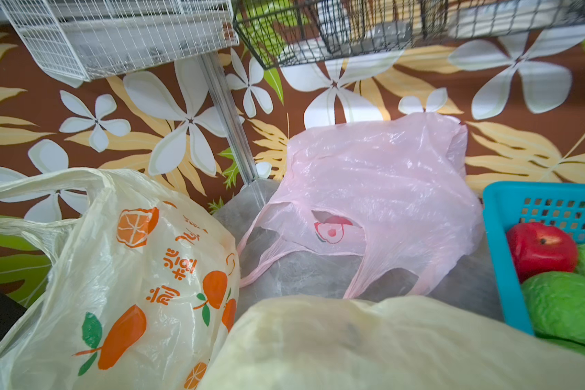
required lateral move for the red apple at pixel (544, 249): Right.
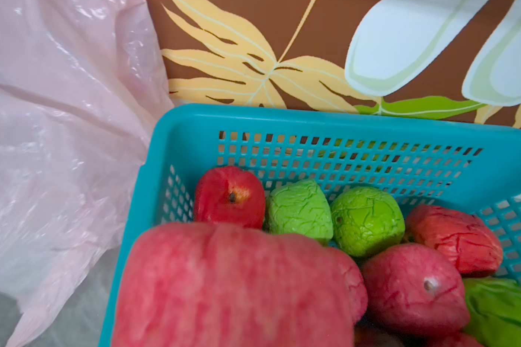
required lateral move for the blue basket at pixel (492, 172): Right.
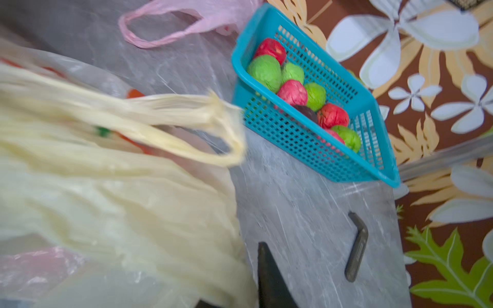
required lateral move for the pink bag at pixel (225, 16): Left.
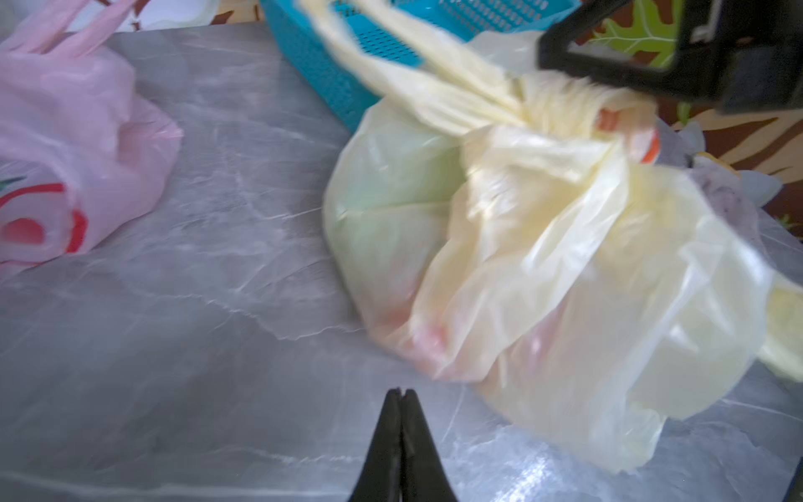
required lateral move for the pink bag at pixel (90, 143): Left.
